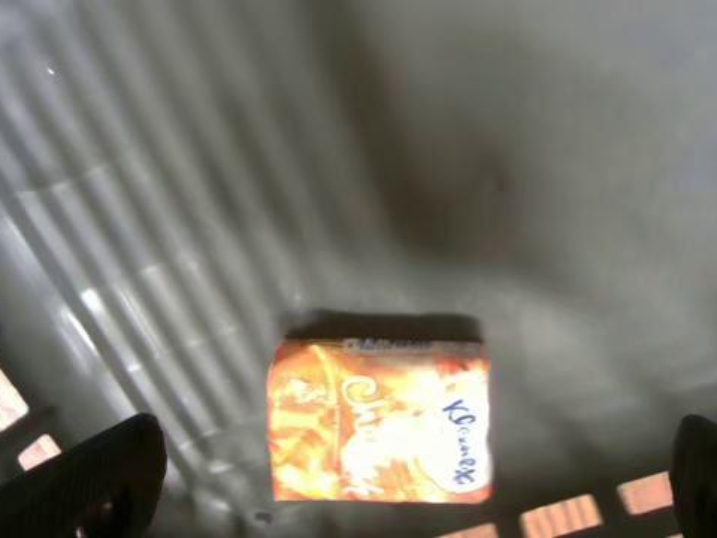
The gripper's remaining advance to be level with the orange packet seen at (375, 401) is 2.0 in.
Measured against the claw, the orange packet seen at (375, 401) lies left.
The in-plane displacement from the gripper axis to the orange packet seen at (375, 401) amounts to 0.4 in left and 1.4 in down.
